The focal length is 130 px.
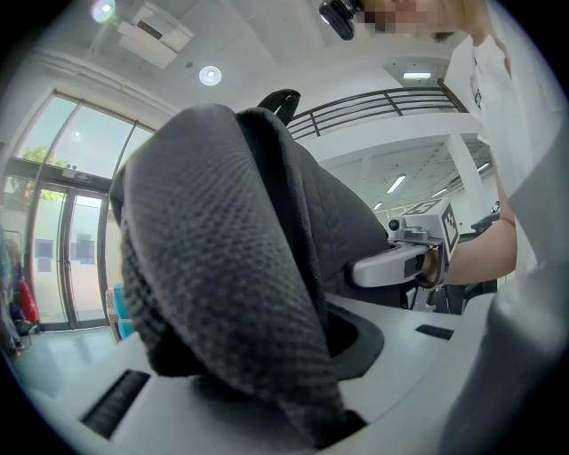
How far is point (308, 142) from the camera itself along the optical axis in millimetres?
1921

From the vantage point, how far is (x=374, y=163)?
84.32 inches

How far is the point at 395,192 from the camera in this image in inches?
132.60

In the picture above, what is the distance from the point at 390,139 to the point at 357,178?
1224 millimetres

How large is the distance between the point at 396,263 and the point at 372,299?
44mm

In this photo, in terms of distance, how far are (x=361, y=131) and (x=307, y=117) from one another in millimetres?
1085

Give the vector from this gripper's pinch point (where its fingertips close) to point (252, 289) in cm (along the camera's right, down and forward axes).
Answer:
(-2.1, -2.9, -6.0)

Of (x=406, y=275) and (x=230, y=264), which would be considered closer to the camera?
(x=230, y=264)

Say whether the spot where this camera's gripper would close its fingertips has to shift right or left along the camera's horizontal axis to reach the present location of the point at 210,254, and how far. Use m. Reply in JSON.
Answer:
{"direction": "left", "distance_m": 0.037}

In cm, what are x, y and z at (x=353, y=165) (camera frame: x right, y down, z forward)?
(127.6, -114.1, 221.6)

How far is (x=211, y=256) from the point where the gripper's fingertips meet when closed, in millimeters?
83

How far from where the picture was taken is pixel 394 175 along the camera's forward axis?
2506mm

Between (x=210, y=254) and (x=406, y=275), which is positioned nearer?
(x=210, y=254)

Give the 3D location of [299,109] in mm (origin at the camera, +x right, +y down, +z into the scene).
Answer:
(274, -2252, 2085)

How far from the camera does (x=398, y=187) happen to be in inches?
121.39

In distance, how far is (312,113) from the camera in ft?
6.656

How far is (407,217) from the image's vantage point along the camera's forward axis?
16.1 centimetres

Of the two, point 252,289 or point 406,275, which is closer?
point 252,289

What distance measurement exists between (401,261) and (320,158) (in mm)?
2140

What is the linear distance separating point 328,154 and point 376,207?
3.679 meters

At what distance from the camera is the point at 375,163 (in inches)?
83.98

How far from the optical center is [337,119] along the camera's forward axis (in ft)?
6.114

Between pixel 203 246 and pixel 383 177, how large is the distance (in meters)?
3.621

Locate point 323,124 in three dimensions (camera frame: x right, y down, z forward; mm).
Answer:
(673, -1798, 1979)
